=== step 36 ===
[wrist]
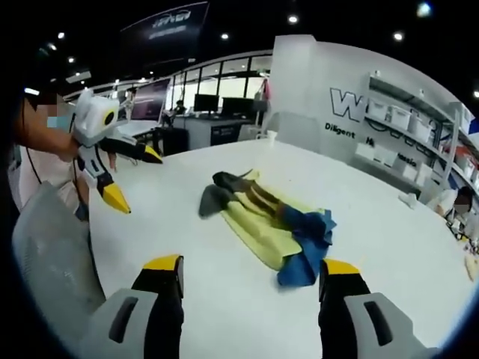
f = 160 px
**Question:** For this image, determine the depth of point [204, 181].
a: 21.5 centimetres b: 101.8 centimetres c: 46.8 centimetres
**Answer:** c: 46.8 centimetres

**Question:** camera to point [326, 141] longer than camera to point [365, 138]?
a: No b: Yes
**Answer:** b: Yes

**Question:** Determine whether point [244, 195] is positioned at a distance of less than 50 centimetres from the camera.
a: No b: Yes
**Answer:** b: Yes

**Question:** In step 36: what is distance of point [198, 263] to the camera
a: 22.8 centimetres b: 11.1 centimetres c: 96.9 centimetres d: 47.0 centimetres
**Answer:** a: 22.8 centimetres

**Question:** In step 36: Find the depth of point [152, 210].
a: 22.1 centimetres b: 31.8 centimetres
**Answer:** b: 31.8 centimetres

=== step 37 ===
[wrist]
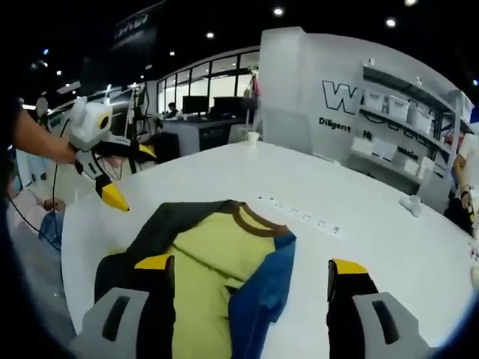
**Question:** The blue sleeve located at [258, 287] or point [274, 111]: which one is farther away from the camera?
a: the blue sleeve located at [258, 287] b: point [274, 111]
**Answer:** b: point [274, 111]

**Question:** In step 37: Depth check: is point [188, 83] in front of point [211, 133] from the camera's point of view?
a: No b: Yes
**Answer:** a: No

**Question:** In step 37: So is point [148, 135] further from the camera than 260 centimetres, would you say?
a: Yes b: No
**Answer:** a: Yes

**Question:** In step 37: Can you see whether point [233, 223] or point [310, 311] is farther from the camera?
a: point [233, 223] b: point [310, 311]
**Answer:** a: point [233, 223]

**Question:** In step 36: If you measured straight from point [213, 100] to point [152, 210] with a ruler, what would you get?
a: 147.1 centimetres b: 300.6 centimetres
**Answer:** b: 300.6 centimetres

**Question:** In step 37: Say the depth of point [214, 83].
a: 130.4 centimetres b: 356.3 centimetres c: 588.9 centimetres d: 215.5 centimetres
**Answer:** b: 356.3 centimetres

